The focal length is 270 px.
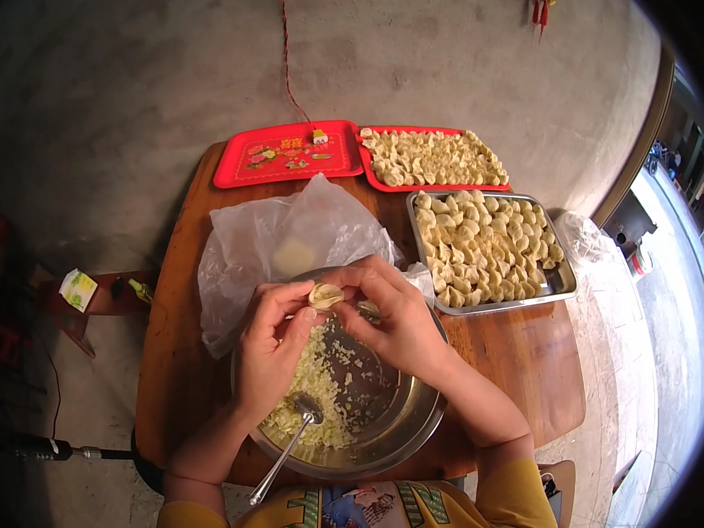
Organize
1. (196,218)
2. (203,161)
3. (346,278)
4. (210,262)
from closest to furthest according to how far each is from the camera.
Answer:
(346,278), (210,262), (196,218), (203,161)

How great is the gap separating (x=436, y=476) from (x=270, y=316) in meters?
0.341

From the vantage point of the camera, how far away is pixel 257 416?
8.42 inches

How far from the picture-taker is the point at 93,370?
0.858 metres

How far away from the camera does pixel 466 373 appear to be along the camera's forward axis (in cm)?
24.5

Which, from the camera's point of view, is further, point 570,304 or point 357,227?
point 570,304

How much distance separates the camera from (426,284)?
387 millimetres

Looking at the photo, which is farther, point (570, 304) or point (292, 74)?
point (570, 304)

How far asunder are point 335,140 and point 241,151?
267 millimetres

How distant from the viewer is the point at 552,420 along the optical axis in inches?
12.57

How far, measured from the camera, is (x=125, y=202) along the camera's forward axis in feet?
2.699

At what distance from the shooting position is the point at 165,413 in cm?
32.2

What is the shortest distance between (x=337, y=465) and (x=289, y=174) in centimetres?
60.1

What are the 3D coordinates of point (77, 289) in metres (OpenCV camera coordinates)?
(-0.916, 0.083, 0.551)

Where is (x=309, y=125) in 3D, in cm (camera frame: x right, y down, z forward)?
(-11.3, -40.5, 71.1)

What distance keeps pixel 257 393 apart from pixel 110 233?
1.357 m

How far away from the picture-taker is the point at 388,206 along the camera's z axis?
552mm

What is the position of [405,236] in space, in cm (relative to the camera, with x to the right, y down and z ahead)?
(10.7, -5.4, 52.8)

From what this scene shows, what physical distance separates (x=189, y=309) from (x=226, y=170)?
1.193 feet

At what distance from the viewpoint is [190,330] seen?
407 mm

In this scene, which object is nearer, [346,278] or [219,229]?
[346,278]

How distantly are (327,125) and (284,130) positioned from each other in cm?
12.7

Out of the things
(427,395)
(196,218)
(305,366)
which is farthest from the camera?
(196,218)
